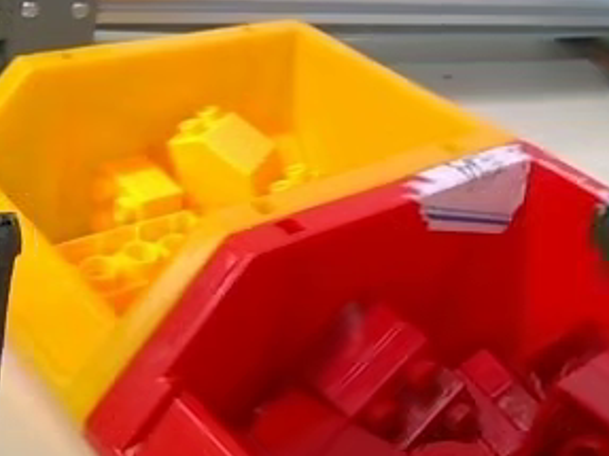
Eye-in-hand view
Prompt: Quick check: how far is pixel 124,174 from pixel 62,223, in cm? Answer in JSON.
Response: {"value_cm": 2.9}

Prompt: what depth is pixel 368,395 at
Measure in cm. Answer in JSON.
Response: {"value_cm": 23.7}

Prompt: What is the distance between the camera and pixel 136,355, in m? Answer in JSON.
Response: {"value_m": 0.209}

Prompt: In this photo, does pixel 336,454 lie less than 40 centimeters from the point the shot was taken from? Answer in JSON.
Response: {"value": true}

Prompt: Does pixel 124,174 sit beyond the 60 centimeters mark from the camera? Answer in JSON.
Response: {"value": false}

